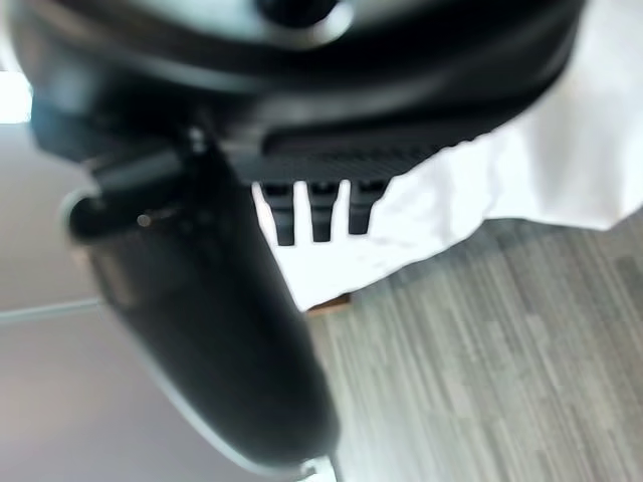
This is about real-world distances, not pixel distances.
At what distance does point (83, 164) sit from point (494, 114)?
8.6 centimetres

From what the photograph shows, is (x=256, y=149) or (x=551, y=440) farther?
(x=551, y=440)

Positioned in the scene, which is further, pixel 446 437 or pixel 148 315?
pixel 446 437

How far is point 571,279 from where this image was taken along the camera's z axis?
0.580 meters

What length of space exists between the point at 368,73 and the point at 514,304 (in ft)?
2.541

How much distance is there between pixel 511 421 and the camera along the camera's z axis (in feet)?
2.327

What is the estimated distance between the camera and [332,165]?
2.97 inches

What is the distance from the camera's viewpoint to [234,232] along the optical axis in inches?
2.87

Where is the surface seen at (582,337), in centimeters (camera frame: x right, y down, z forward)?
(49.7, 16.6, 56.8)

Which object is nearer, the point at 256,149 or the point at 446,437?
the point at 256,149

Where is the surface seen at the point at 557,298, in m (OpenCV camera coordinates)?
(0.475, 0.097, 0.603)

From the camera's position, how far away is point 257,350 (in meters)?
0.082

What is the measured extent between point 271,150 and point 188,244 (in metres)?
0.028

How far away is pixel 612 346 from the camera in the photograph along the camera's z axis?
1.728 ft

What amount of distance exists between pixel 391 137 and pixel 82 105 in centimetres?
6.1

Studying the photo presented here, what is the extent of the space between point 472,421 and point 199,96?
0.992 metres

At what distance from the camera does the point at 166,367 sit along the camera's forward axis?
80 millimetres

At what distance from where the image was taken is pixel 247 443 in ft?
0.294

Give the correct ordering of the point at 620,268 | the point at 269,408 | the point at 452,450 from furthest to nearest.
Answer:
the point at 452,450
the point at 620,268
the point at 269,408

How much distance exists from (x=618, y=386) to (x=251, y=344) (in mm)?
730

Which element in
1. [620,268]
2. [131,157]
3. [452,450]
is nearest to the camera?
[131,157]

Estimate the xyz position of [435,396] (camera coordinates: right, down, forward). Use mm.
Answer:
(348, 440, 909)

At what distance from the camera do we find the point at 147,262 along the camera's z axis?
0.066 m
